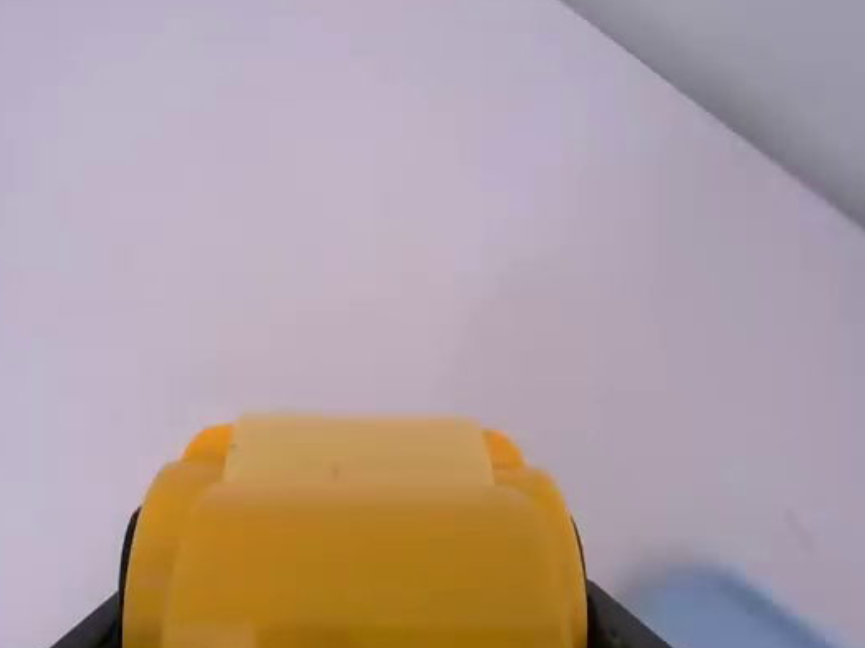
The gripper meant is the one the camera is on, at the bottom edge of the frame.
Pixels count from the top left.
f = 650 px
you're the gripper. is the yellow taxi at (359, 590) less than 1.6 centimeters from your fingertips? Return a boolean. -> False
